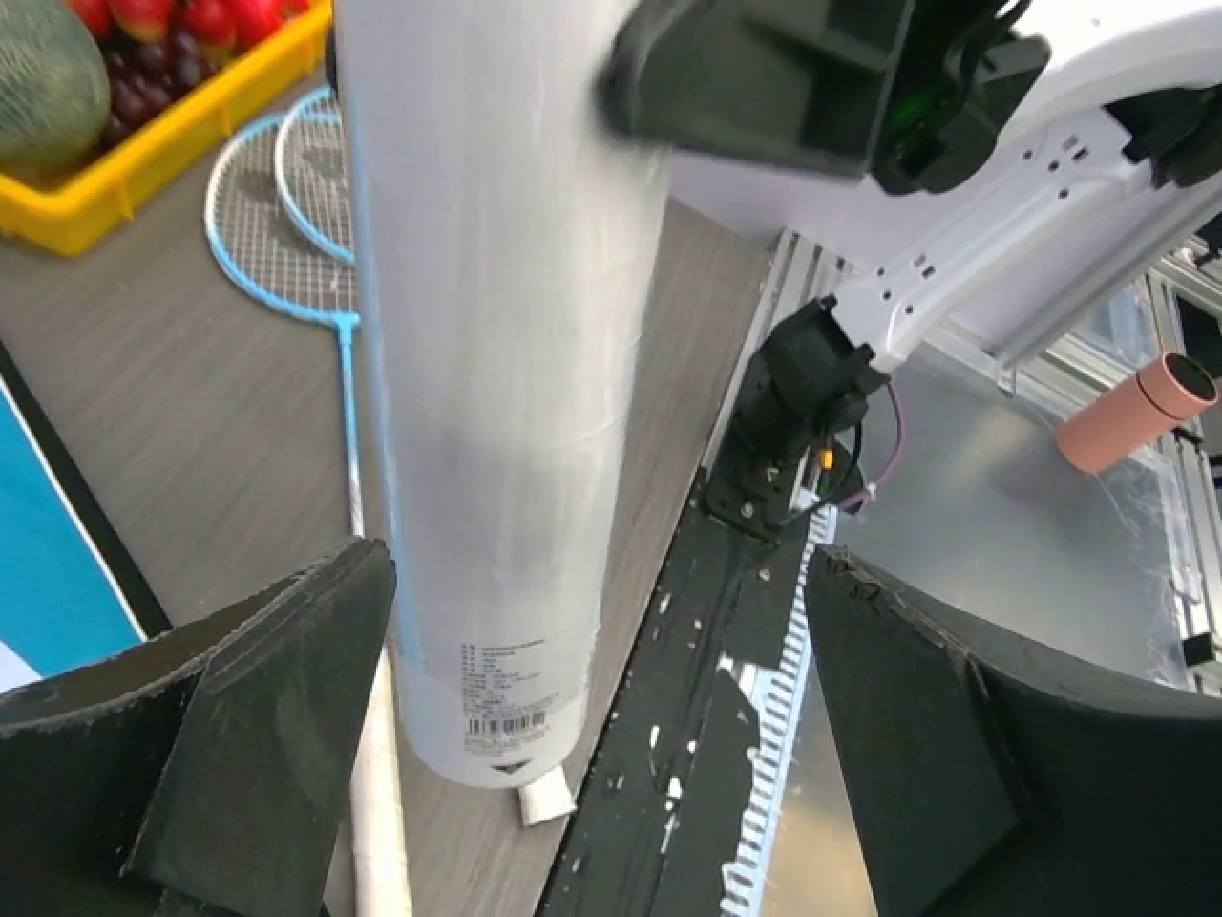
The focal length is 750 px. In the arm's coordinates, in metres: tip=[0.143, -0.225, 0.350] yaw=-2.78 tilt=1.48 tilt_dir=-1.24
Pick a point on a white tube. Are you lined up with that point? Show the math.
White tube: pixel (510, 220)
Where the gripper would land, going straight down: (513, 669)
Error right in the picture ≈ -0.029 m
Error up in the picture ≈ 0.039 m
Picture right, in the arm's axes = (cos(yaw), sin(yaw)) = (cos(-2.78), sin(-2.78)) = (-0.935, -0.354)
Picture up, in the arm's axes = (-sin(yaw), cos(yaw)) = (0.354, -0.935)
Move = error right * picture right + error up * picture up = -0.029 * (-0.935, -0.354) + 0.039 * (0.354, -0.935) = (0.041, -0.026) m
New position = tip + move = (0.143, -0.225) + (0.041, -0.026) = (0.184, -0.251) m
Distance to move = sqrt(0.041^2 + (-0.026)^2) = 0.049 m
Lined up (within 0.02 m)? 0.049 >= 0.02, so no
